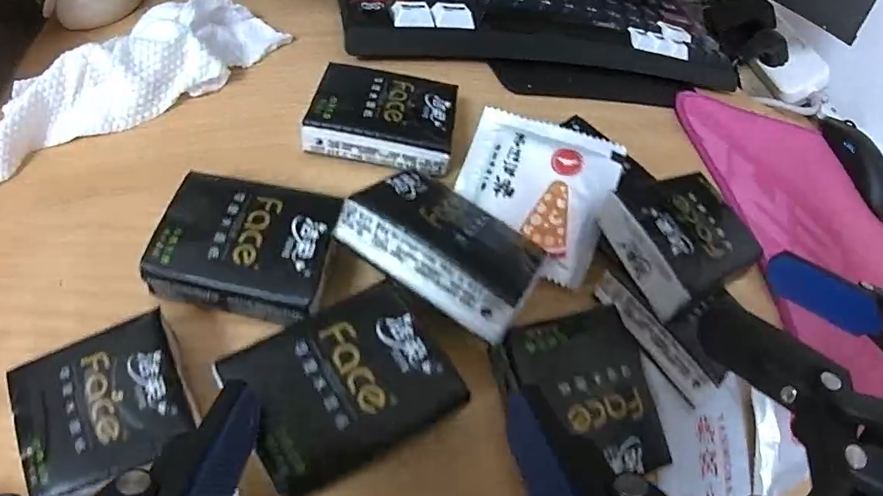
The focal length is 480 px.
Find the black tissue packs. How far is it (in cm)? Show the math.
Location: (342, 392)
Endpoints: (308, 317), (380, 457)
Span in pixels = sqrt((380 - 308)**2 + (457 - 317)**2) = 157 px
True span ~ 4.6 cm
Depth = focal length * true span / span in pixels = 480 * 4.6 / 157 = 14.1 cm
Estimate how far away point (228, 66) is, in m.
0.227
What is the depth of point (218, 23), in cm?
23.9
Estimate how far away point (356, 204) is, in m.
0.146
